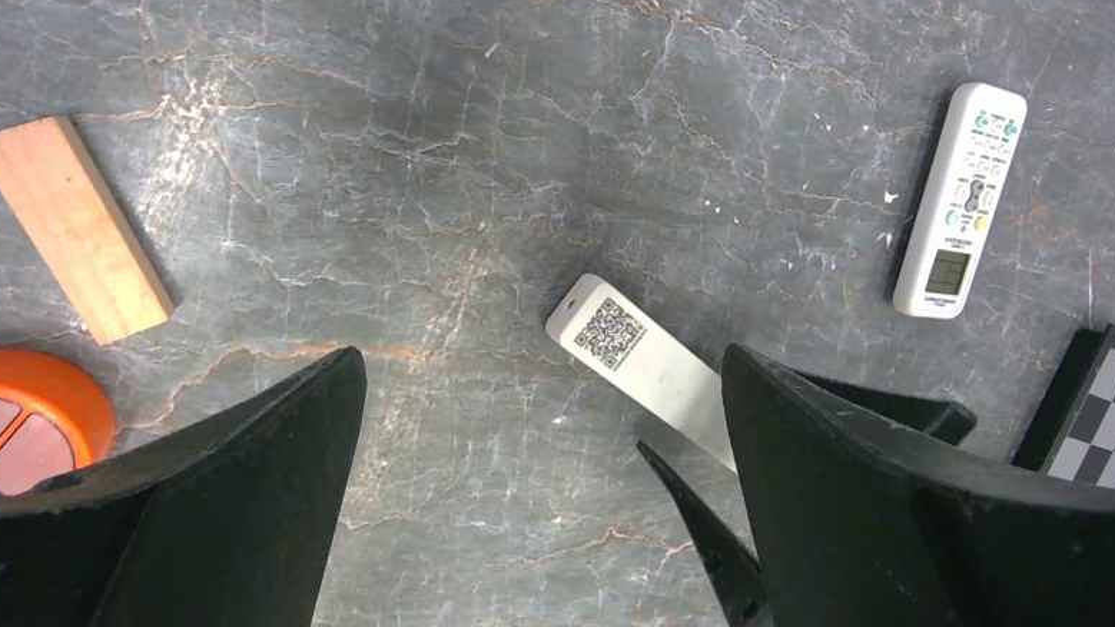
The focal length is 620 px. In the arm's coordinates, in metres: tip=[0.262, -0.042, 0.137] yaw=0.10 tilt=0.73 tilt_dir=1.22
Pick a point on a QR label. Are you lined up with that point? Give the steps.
QR label: at (613, 332)
Spot straight below the gripper: (435, 263)
Error right in the picture: about 0.075 m
Error up in the picture: about -0.035 m
Picture right, in the arm's axes = (cos(yaw), sin(yaw)) = (cos(0.10), sin(0.10)) = (0.995, 0.100)
Picture up, in the arm's axes = (-sin(yaw), cos(yaw)) = (-0.100, 0.995)
Move = error right * picture right + error up * picture up = 0.075 * (0.995, 0.100) + (-0.035) * (-0.100, 0.995) = (0.078, -0.027) m
New position = tip + move = (0.262, -0.042) + (0.078, -0.027) = (0.340, -0.069) m
Distance to move = sqrt(0.078^2 + (-0.027)^2) = 0.083 m
Lined up (within 0.02 m)? 0.083 >= 0.02, so no
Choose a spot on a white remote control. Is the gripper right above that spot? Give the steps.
White remote control: at (984, 122)
Spot straight below the gripper: (435, 263)
Error right in the picture: about 0.294 m
Error up in the picture: about 0.058 m
Picture right, in the arm's axes = (cos(yaw), sin(yaw)) = (cos(0.10), sin(0.10)) = (0.995, 0.100)
Picture up, in the arm's axes = (-sin(yaw), cos(yaw)) = (-0.100, 0.995)
Move = error right * picture right + error up * picture up = 0.294 * (0.995, 0.100) + 0.058 * (-0.100, 0.995) = (0.287, 0.087) m
New position = tip + move = (0.262, -0.042) + (0.287, 0.087) = (0.549, 0.045) m
Distance to move = sqrt(0.287^2 + 0.087^2) = 0.300 m
Lined up (within 0.02 m)? 0.300 >= 0.02, so no
